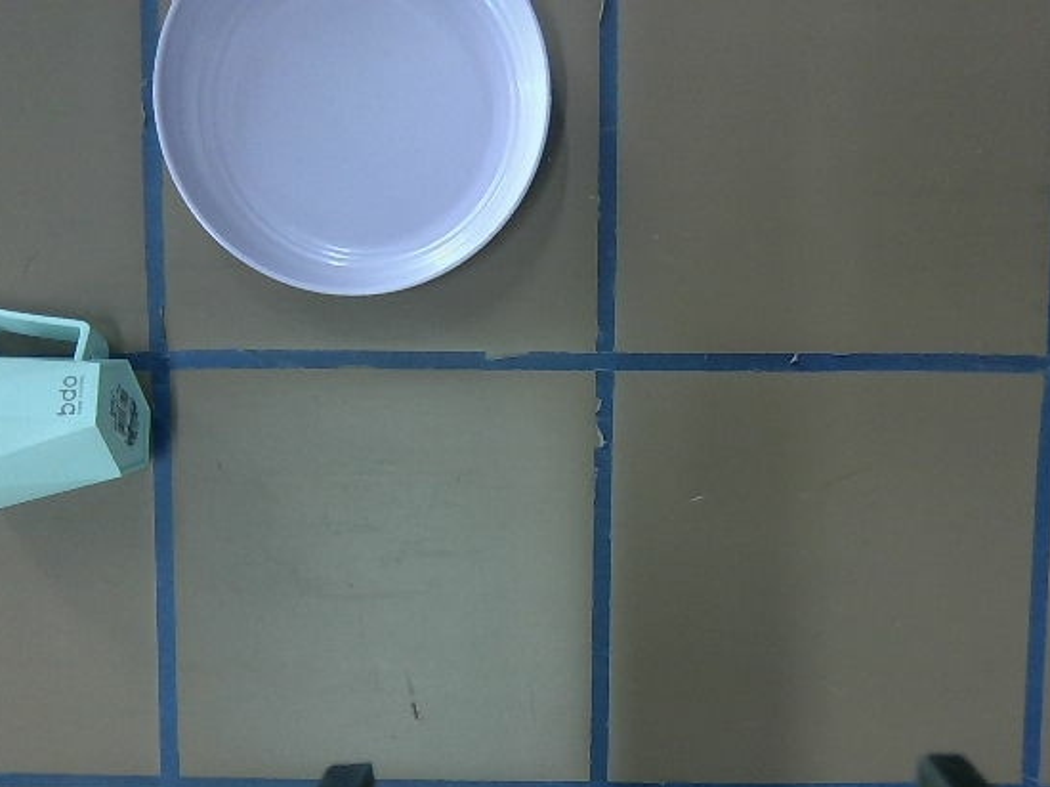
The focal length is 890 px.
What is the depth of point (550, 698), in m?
0.494
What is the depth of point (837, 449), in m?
0.479
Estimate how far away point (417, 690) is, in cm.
49.5
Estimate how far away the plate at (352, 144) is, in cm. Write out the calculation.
True size ≈ 19.3 cm
Edges: (161, 147), (543, 147)
Apparent size = 543 − 161 = 382 px
Distance from the camera = focal length × true size ÷ apparent size = 890 × 19.3 ÷ 382 = 45.0 cm
